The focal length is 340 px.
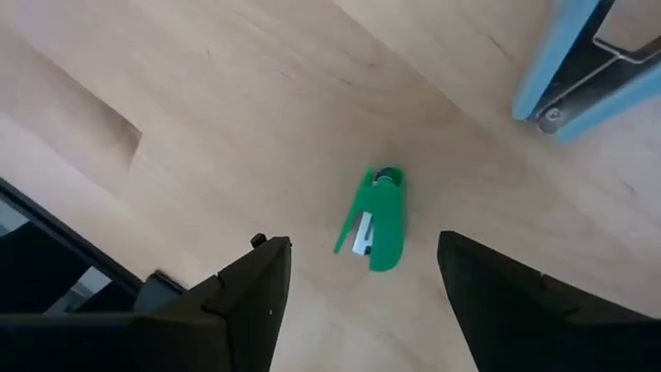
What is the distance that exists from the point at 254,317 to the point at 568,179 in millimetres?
107

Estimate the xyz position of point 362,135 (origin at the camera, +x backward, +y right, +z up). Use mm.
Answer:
(-124, 11, 19)

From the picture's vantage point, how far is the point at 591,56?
3.30 inches

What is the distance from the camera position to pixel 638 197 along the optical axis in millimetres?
106

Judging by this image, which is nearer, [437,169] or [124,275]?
[437,169]

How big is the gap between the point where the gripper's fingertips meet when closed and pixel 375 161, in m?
0.03

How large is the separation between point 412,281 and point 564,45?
10.2 cm

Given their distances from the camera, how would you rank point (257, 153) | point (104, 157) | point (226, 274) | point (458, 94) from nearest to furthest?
point (226, 274)
point (458, 94)
point (257, 153)
point (104, 157)

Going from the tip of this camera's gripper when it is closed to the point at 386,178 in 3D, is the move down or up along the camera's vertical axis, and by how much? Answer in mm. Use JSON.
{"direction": "up", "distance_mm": 22}

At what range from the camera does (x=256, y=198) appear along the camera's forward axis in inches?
5.90

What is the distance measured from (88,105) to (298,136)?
0.347 ft

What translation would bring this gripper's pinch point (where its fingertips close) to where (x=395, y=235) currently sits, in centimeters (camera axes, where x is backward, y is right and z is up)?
(-1.6, 1.3, 0.1)

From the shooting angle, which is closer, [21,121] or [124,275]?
[21,121]

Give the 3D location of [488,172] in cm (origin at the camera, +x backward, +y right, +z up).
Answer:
(-11.6, 5.5, 0.6)

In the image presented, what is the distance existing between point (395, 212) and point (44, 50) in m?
0.17

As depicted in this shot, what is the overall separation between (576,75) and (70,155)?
8.61 inches

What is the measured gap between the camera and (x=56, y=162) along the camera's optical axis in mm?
178

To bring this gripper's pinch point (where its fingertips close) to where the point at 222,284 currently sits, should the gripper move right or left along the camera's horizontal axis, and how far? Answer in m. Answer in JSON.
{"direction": "left", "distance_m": 0.033}

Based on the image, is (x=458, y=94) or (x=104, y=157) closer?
(x=458, y=94)

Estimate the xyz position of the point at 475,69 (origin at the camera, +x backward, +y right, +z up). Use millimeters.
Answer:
(-104, 45, 37)

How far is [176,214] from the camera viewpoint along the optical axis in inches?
6.63

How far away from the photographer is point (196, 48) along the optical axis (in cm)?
12.7

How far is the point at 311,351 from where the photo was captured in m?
0.18

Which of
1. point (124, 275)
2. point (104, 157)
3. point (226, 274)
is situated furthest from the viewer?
point (124, 275)

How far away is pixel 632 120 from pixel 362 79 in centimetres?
8.3

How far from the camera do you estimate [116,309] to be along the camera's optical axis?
0.681 feet

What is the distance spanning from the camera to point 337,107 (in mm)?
122
